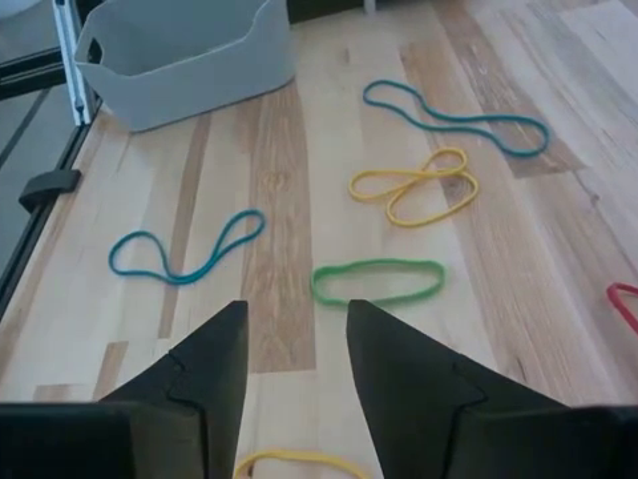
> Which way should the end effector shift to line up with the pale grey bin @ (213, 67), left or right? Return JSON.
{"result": "left"}
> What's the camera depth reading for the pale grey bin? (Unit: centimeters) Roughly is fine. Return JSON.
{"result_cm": 37}
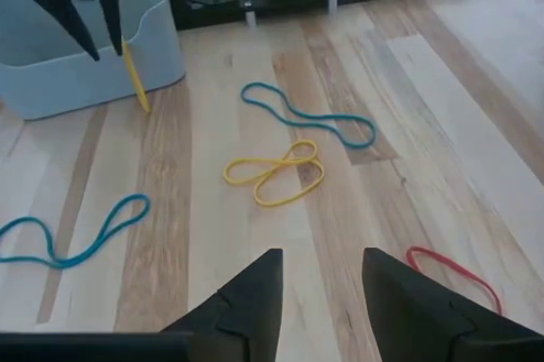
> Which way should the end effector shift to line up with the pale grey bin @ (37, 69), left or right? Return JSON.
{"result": "left"}
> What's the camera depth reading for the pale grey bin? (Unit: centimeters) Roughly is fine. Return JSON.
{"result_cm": 32}
